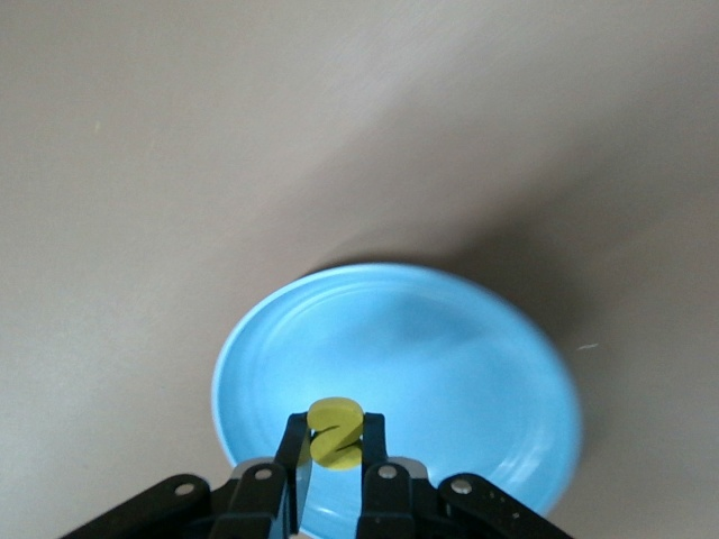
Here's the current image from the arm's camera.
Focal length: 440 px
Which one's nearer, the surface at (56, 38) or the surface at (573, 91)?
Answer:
surface at (573, 91)
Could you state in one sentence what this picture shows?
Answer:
The picture shows a black gripper holding a small yellow object in front of a round blue dish on a plain, light-coloured surface.
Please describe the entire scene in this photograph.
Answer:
A black two-fingered gripper extends from the bottom of the frame and holds a yellow piece with a curved, digit-like shape between its tips. Behind it is a round, light blue plate or shallow bowl resting on a plain greyish-beige surface. A soft, dark shadow stretches across the surface towards the upper right.
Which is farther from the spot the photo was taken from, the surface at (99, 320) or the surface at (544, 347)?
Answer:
surface at (99, 320)
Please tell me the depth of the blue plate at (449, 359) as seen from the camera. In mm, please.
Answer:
230
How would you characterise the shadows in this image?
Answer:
A soft-edged, dark shadow falls beside the dish and fades towards the upper right.
